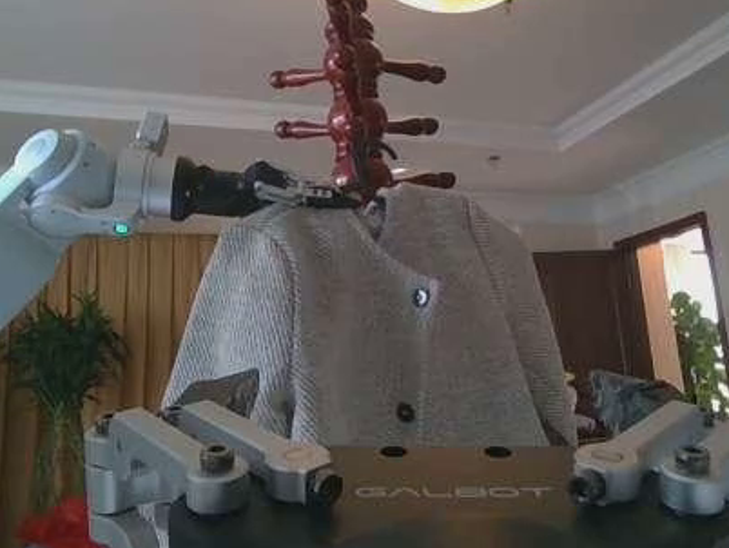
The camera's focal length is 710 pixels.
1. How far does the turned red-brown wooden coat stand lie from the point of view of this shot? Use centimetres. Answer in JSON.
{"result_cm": 98}
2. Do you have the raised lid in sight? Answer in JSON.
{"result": false}
